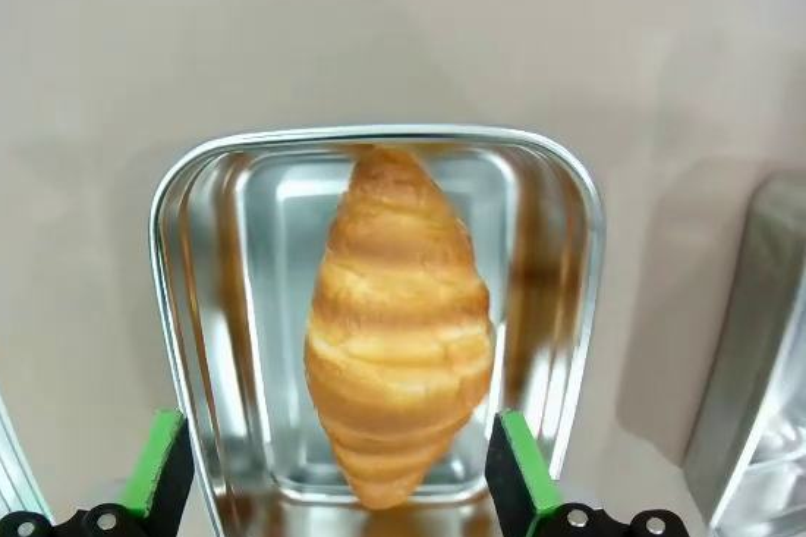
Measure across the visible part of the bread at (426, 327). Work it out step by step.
Physical span ~ 6.3 cm
Opposite edges: (307, 327), (493, 327)
Span in the image = 493 - 307 = 186 px
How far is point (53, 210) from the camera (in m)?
0.207
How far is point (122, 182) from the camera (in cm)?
20.0
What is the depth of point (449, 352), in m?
0.164
